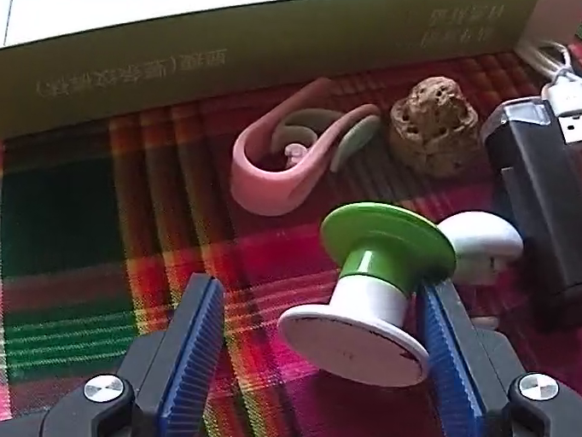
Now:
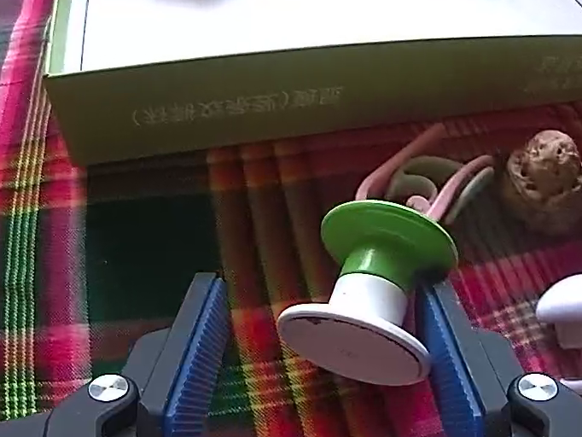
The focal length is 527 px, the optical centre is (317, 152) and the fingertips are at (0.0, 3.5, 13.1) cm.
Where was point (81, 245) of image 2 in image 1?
out of view
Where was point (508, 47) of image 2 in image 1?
[400, 0]
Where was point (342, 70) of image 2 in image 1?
[232, 34]
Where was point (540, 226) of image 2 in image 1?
[426, 169]
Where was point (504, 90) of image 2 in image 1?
[401, 45]
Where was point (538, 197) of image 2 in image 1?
[419, 140]
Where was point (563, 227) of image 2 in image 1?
[451, 169]
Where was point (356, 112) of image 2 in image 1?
[247, 74]
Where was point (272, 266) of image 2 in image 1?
[165, 219]
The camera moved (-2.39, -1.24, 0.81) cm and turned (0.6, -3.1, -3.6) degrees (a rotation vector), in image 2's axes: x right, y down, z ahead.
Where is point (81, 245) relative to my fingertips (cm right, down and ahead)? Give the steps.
In image 1: out of view, so can't triangulate
Depth by eye: about 13.2 cm
Right of the camera: about -6.4 cm
Down from the camera: about 2.5 cm
Offset = (right, down, depth) - fingertips = (-6.4, 2.5, 13.2) - (0.0, 3.5, 13.1) = (-6.4, -1.0, 0.1) cm
Would the fingertips close on that exact spot? no
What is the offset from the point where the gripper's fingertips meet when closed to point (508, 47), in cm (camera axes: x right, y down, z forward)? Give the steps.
In image 1: (400, 0)
Lens distortion: too large to triangulate
Depth by eye: about 15.3 cm
Right of the camera: about 5.9 cm
Down from the camera: about -3.3 cm
Offset = (right, down, depth) - fingertips = (5.9, -3.3, 15.3) - (0.0, 3.5, 13.1) = (5.9, -6.8, 2.2) cm
Would the fingertips close on that exact spot? no
